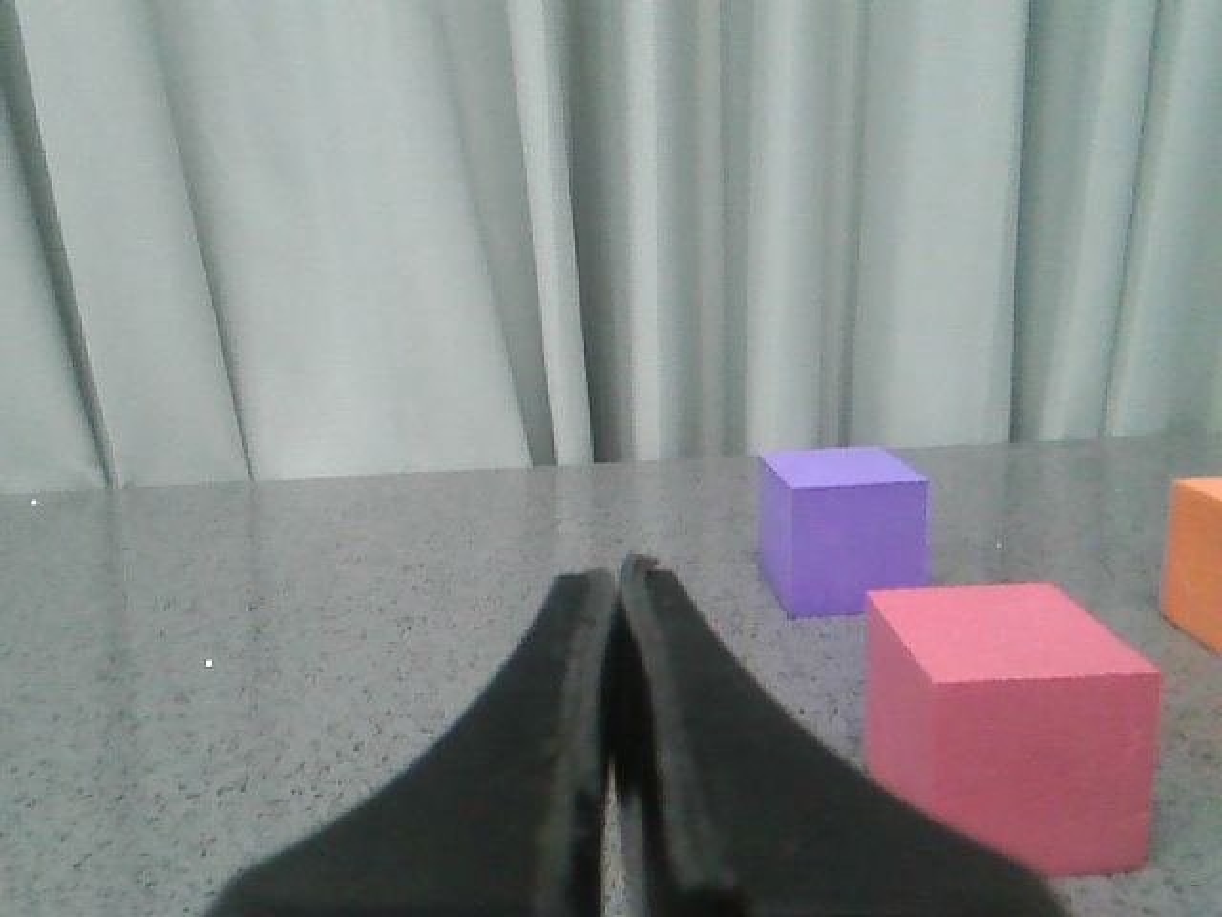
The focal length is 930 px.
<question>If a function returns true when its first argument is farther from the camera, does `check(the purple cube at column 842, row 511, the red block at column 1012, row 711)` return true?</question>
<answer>yes</answer>
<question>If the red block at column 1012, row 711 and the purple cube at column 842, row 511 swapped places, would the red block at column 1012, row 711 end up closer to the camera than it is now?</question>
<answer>no</answer>
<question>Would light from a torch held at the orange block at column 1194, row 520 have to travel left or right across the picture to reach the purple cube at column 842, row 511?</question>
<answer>left</answer>
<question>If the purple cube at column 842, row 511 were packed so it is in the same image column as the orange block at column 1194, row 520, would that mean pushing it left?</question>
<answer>no</answer>
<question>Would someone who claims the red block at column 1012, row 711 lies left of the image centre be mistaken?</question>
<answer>yes</answer>
